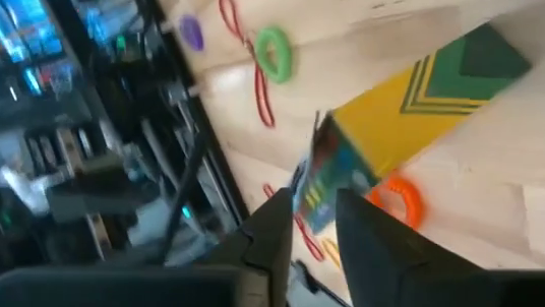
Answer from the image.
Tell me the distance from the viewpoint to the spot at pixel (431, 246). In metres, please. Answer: 0.066 metres
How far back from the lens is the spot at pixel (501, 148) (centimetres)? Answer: 15.8 centimetres
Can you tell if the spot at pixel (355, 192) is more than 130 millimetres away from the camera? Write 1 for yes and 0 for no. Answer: 0
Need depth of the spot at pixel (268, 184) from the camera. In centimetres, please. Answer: 48.0 centimetres
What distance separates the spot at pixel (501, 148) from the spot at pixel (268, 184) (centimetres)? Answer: 34.6 centimetres
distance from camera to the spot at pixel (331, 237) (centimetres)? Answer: 38.0 centimetres
